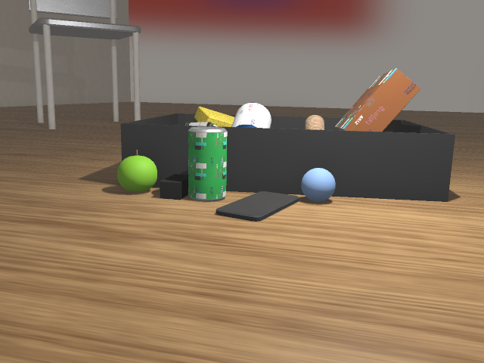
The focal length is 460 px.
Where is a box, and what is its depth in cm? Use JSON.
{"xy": [380, 103], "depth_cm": 93.8}
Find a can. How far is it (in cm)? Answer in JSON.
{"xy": [207, 163], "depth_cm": 76.6}
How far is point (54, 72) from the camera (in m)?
4.428
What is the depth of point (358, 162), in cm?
82.6
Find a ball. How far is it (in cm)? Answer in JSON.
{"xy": [318, 184], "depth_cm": 76.8}
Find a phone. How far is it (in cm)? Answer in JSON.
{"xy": [257, 206], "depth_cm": 72.8}
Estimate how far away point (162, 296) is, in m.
0.425
